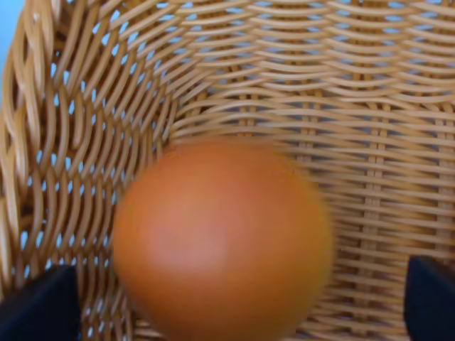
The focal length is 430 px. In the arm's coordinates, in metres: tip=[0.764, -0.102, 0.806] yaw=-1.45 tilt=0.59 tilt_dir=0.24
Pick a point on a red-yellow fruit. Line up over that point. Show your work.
Red-yellow fruit: pixel (221, 238)
Spot straight below the gripper: (238, 279)
Error right in the image ≈ -0.005 m
Error up in the image ≈ 0.012 m
Image right, in the arm's axes = (cos(yaw), sin(yaw)) = (cos(-1.45), sin(-1.45)) = (0.121, -0.993)
Image up, in the arm's axes = (-sin(yaw), cos(yaw)) = (0.993, 0.121)
Move = error right × image right + error up × image up = -0.005 × (0.121, -0.993) + 0.012 × (0.993, 0.121) = (0.011, 0.006) m
Goal = tip + move = (0.764, -0.102) + (0.011, 0.006) = (0.775, -0.096) m
Distance to move = √(0.011² + 0.006²) = 0.013 m
Lined up to begin with (within 0.02 m)? 0.013 < 0.02, so yes
